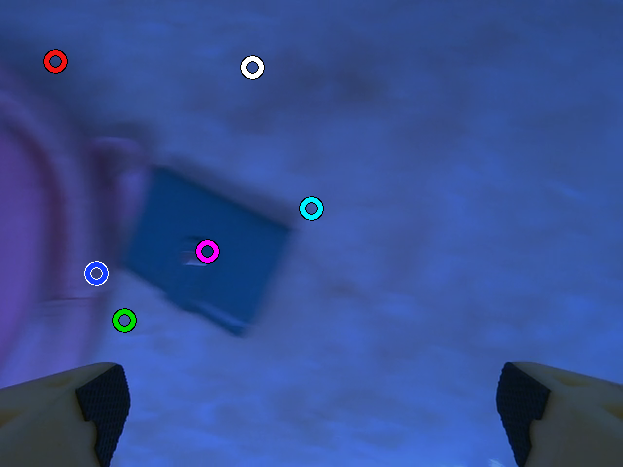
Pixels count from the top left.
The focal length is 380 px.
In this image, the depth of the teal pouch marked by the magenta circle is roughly 24.5 cm.
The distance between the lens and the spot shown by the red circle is 29.4 cm.
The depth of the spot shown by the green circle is 27.1 cm.
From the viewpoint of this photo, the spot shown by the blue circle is 27.1 cm away.
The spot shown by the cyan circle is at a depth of 25.3 cm.
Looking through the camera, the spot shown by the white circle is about 26.6 cm away.
